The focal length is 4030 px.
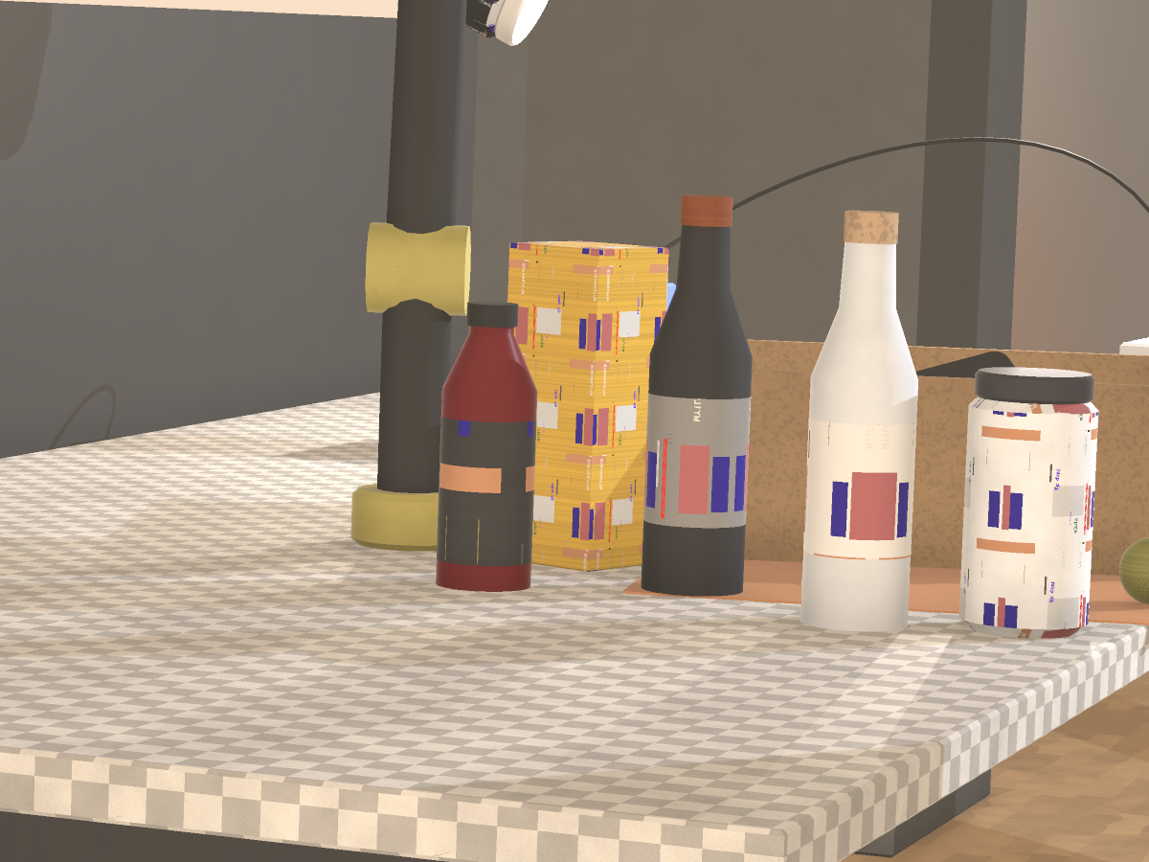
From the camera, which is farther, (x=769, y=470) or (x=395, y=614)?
(x=769, y=470)

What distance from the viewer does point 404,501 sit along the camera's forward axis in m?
2.504

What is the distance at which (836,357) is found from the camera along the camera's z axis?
2.232 metres

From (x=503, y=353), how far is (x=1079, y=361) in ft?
1.847

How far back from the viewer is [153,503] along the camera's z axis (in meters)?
2.711

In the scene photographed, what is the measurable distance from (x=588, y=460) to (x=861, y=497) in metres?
0.258

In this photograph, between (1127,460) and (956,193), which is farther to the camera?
(956,193)

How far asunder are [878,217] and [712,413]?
0.174 metres

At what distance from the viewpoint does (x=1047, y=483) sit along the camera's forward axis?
2.218m

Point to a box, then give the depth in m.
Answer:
(589, 392), 2.434 m

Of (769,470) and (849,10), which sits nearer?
(769,470)

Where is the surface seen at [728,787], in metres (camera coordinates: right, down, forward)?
(0.067, 0.155, 1.752)

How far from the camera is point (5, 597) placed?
2.247 metres

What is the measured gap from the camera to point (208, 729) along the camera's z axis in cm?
185.0

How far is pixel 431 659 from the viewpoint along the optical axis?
2.080m

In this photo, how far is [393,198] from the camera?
99.24 inches

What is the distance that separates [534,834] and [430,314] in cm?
85.0

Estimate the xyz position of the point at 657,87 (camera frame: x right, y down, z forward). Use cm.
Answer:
(10.0, -41.3, 485.2)
